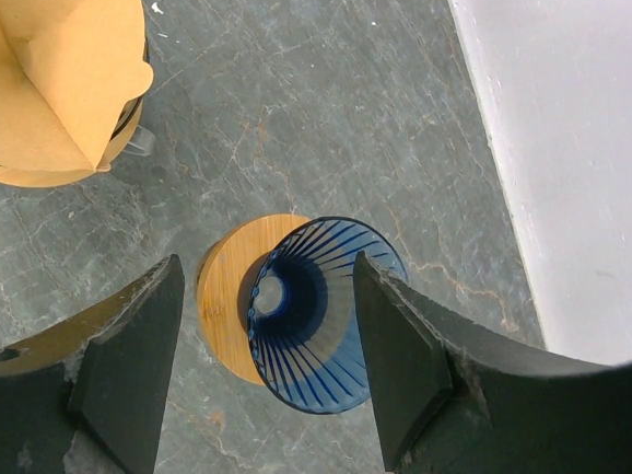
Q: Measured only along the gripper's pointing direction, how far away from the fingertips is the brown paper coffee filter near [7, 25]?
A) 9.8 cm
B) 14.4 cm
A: B)
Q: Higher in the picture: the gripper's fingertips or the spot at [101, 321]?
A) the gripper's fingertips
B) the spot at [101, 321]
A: A)
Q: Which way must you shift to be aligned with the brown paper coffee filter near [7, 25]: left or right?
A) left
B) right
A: A)
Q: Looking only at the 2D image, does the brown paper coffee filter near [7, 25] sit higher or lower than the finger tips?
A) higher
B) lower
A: A)
